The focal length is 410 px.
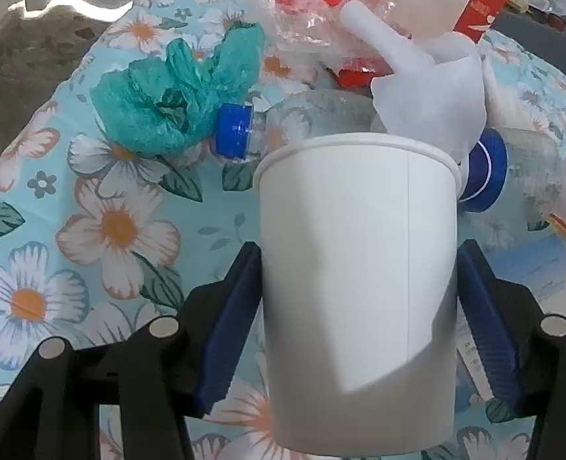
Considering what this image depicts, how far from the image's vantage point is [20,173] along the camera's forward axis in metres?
0.20

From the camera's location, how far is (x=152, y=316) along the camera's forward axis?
0.19 metres

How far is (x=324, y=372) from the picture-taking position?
0.09 m

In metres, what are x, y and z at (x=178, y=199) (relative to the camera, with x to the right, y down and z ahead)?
(-0.059, -0.015, 0.222)

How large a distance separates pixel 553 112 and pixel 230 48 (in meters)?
0.39

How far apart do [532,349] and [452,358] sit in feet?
0.11

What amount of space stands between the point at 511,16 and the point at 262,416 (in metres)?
1.15

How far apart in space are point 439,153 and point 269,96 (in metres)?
0.21

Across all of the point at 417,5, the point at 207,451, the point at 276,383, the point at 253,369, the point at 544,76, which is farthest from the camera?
the point at 544,76

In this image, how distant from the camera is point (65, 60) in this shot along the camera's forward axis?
3.170ft

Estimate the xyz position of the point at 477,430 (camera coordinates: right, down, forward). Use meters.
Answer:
(0.095, 0.113, 0.180)

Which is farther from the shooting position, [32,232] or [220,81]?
[220,81]

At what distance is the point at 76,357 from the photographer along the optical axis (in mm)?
79

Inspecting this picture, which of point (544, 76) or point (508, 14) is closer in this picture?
point (544, 76)

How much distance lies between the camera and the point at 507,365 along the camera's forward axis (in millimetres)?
68

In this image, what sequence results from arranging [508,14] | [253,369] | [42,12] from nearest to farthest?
[253,369], [508,14], [42,12]

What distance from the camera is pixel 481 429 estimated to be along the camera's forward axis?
0.593ft

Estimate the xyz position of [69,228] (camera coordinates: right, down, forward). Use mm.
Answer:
(-115, 4, 196)

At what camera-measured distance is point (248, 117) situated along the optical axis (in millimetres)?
218

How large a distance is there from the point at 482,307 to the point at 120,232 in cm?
17.7

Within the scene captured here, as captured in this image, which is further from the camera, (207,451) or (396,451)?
(207,451)

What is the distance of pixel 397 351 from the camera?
92 mm
